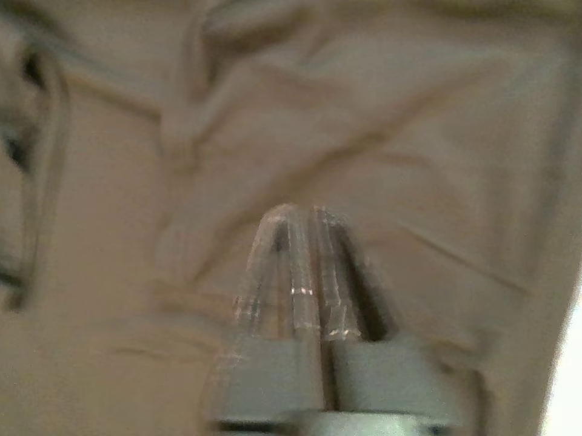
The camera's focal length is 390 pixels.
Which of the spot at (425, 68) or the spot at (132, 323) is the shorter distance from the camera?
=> spot at (425, 68)
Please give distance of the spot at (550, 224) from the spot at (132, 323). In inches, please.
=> 9.3
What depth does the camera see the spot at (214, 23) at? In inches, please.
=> 8.0
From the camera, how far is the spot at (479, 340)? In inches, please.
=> 8.3
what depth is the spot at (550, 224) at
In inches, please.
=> 8.0
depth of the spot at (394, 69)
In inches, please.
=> 7.9
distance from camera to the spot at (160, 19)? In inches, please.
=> 8.2
